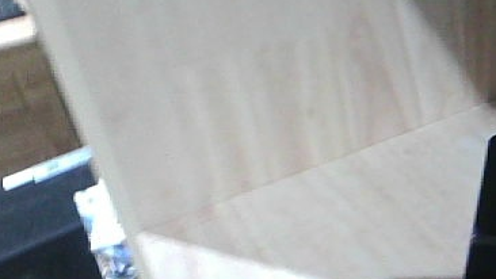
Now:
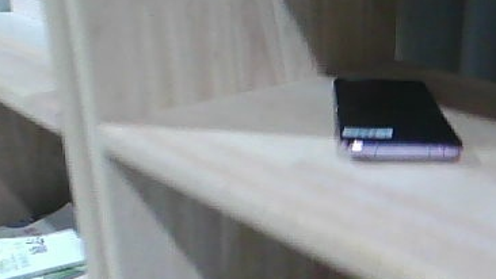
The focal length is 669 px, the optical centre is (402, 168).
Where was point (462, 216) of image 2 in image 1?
out of view
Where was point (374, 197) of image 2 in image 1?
out of view
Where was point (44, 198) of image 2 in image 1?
hidden
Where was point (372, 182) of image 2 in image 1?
out of view
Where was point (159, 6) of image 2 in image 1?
[211, 63]
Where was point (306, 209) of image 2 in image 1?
out of view
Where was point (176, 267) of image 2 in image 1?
out of view
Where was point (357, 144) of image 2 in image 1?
out of view
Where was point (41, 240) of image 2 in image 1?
hidden
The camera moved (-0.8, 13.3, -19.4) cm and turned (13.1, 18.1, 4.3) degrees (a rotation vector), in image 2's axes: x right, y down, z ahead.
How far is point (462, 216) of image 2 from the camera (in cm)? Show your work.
Same point in image 1: out of view, so can't triangulate
Depth ~ 32.9 cm
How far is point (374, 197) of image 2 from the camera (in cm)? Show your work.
Same point in image 1: out of view, so can't triangulate
Depth ~ 34.8 cm
